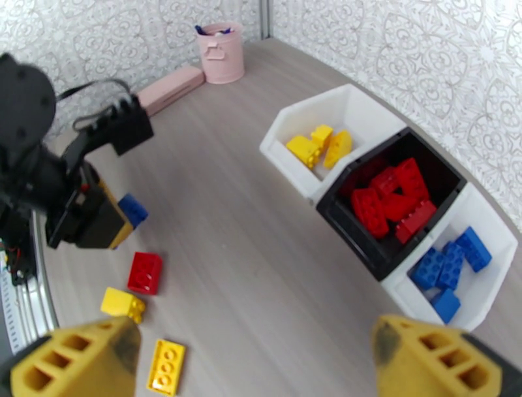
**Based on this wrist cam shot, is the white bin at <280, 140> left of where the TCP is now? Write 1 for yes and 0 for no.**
0

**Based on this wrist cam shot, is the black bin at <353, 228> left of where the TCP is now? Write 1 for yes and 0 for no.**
0

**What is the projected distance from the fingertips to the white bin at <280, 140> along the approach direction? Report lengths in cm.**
32.2 cm or so.

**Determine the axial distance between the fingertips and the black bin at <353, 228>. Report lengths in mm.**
190 mm along the approach axis.

